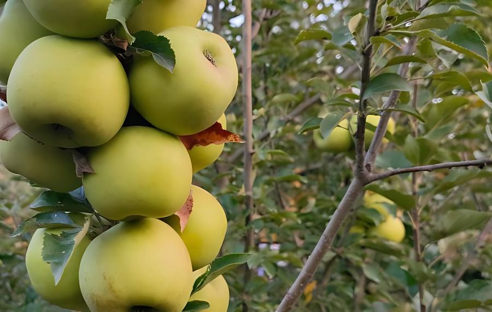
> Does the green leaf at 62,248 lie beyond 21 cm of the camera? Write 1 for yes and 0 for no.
1
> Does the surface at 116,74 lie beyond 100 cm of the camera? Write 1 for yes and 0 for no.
0
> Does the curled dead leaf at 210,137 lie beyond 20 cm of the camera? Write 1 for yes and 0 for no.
1
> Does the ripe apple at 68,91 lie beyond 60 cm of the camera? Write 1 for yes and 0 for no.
0
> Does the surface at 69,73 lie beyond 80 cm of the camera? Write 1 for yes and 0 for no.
0
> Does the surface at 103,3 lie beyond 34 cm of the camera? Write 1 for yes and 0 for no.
1
